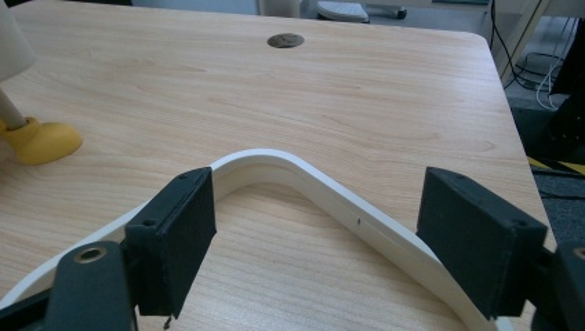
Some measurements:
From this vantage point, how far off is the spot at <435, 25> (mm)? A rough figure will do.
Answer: 1824 mm
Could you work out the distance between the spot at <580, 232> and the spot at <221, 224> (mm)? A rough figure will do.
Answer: 1124 mm
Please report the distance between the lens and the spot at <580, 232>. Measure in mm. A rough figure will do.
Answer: 868 mm
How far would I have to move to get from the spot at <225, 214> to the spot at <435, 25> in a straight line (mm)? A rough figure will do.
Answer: 2071 mm
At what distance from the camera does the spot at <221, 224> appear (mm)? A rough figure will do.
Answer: 192 mm
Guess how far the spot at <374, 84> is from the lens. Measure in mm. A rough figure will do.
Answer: 307 mm
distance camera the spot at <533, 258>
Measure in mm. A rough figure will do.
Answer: 66 mm
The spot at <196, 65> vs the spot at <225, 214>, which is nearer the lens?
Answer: the spot at <225, 214>
